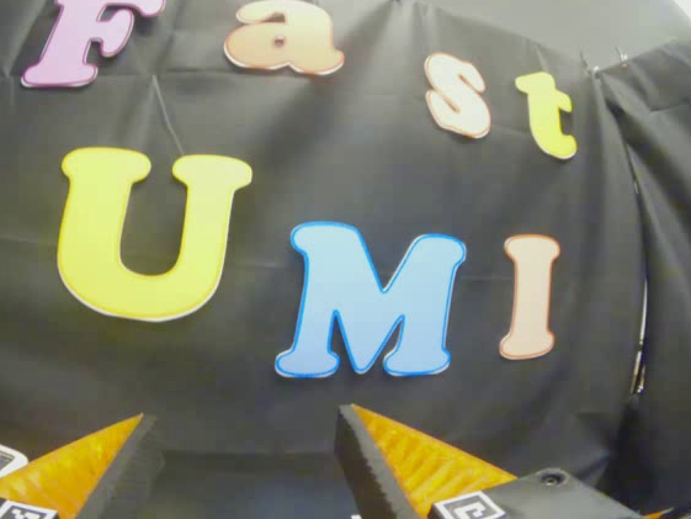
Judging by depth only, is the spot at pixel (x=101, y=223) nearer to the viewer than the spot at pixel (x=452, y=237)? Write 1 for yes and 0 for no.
1
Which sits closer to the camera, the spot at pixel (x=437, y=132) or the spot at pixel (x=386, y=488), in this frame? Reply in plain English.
It's the spot at pixel (x=386, y=488).
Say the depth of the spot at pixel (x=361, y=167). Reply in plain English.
About 74.6 cm.
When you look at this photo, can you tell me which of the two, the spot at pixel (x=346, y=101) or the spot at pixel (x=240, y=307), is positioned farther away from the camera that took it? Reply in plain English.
The spot at pixel (x=346, y=101).
